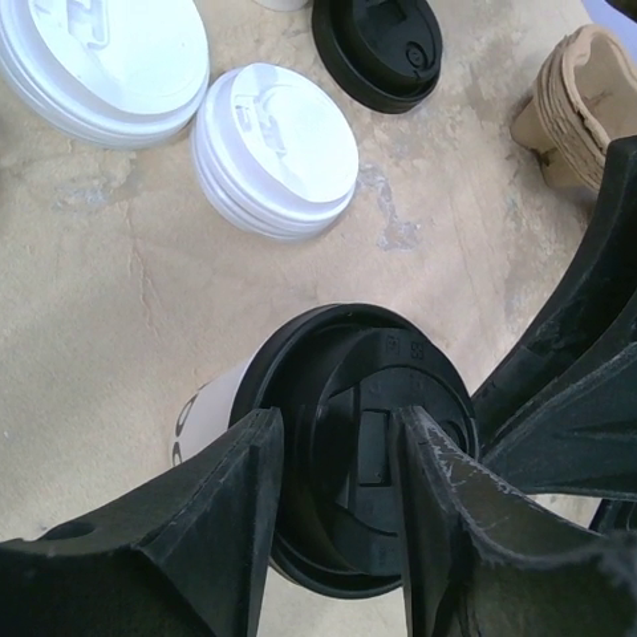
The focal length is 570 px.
How far sideways must you move the gripper to be aligned with the black lid at (380, 45)? Tell me briefly.
0.016 metres right, more or less.
If we only count the gripper's forward direction, how far is the black lid at (380, 45) from the fingertips? Tell me briefly.
Around 0.260 metres to go.
